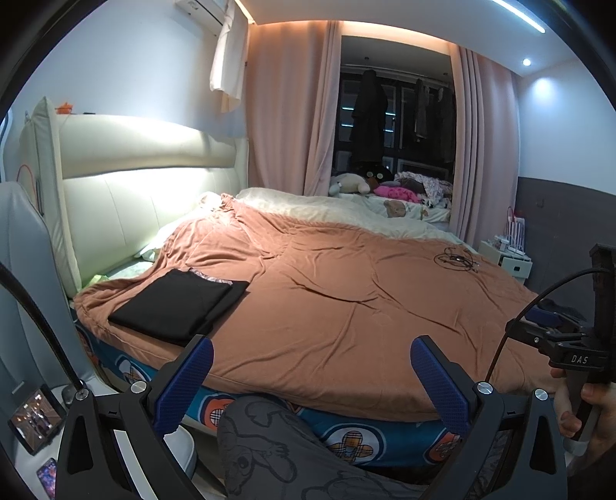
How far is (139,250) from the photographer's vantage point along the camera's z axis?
2.767ft

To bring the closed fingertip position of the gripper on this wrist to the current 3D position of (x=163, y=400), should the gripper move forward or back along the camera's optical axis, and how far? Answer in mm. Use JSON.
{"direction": "back", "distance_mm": 70}

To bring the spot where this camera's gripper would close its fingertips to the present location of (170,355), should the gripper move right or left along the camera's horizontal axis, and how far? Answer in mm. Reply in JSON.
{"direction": "left", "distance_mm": 274}

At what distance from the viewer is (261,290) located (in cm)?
69.5

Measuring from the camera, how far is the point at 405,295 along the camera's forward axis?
2.314 ft

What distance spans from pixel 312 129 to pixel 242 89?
0.648m

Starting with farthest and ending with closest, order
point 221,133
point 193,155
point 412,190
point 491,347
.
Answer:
point 412,190, point 221,133, point 193,155, point 491,347

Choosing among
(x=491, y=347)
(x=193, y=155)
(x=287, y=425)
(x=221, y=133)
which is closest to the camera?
(x=287, y=425)

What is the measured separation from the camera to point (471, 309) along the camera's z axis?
0.620 metres

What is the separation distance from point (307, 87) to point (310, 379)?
1.960 meters

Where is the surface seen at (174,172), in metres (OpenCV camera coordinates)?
(-0.711, -0.494, 1.040)

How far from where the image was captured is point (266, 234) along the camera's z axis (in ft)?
3.896

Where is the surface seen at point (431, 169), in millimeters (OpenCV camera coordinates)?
(1411, -1105, 2307)

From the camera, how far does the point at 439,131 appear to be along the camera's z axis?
1822 mm

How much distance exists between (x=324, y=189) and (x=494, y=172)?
1.498m

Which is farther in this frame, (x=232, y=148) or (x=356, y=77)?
(x=356, y=77)

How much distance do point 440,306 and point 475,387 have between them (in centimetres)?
68.1

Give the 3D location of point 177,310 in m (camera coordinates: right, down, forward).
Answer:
(-0.309, 0.107, 0.491)

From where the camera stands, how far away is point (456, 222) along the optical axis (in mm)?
1678

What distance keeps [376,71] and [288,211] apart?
2.060m

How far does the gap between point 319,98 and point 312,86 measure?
0.142 m

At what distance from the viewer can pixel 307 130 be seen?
1665 mm

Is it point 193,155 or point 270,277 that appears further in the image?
point 193,155

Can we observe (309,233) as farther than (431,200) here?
No

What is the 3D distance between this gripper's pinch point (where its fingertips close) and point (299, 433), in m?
0.296

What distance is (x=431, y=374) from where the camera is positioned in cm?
8.4

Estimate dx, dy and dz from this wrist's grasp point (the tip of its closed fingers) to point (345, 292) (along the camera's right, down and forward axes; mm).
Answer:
(110, 48, 581)
